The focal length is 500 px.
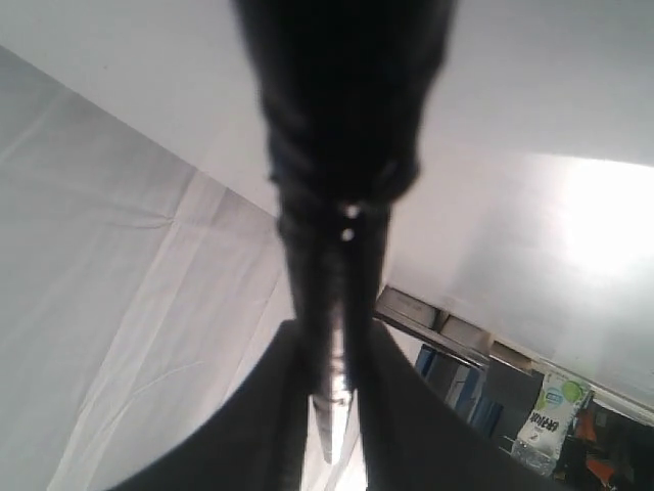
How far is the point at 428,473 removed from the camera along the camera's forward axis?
62 mm

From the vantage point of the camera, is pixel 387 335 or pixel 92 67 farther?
pixel 92 67

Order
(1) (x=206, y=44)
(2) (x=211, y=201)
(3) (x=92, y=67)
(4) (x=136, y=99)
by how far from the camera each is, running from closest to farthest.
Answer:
(1) (x=206, y=44)
(3) (x=92, y=67)
(4) (x=136, y=99)
(2) (x=211, y=201)

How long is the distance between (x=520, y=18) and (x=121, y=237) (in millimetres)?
490

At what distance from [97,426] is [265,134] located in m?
0.500

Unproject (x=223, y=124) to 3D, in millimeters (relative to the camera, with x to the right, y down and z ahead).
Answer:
(-43, -40, 208)

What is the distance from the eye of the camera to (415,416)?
77mm

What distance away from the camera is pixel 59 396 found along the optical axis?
497mm

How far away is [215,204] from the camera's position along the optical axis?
23.57 inches

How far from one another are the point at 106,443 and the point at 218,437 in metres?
0.602

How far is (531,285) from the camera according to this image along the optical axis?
23.6 centimetres

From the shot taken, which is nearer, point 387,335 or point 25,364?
point 387,335

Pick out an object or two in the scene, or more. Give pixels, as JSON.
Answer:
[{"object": "brush shaft", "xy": [333, 382]}]

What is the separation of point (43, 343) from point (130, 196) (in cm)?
15.2

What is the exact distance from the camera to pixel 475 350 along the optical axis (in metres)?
0.840

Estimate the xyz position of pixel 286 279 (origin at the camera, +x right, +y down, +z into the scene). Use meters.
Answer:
(-0.064, 0.093, 0.812)

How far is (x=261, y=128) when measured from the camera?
0.187m

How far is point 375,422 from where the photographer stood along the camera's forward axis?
0.087m
